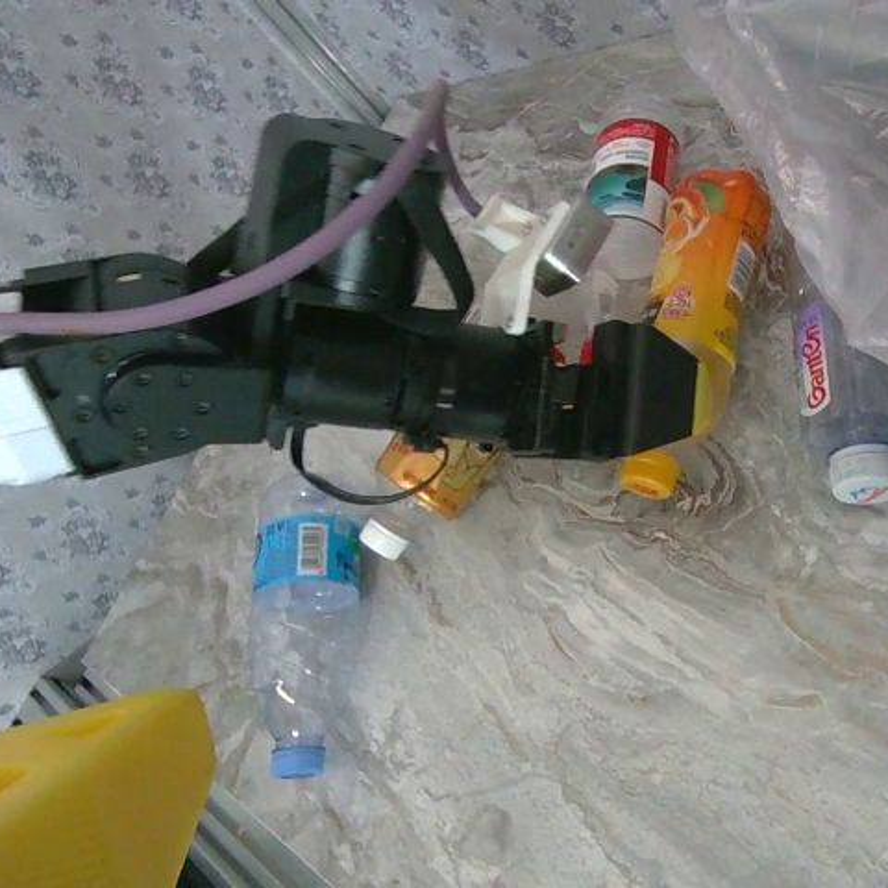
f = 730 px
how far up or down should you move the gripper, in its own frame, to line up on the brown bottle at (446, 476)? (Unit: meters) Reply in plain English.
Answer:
For the arm to point straight at the brown bottle at (446, 476), its up/down shift in the gripper's own frame is 0.144 m down.
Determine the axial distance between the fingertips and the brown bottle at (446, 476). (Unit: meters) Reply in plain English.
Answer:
0.342 m.
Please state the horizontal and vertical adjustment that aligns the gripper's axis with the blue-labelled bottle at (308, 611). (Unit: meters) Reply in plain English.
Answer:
It's 0.160 m to the left and 0.230 m down in the gripper's frame.
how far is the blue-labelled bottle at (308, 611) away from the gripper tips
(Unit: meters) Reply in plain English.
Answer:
Around 0.421 m, I'd say.
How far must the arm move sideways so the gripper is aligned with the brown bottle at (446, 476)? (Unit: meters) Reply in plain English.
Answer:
Should be 0.066 m to the left.
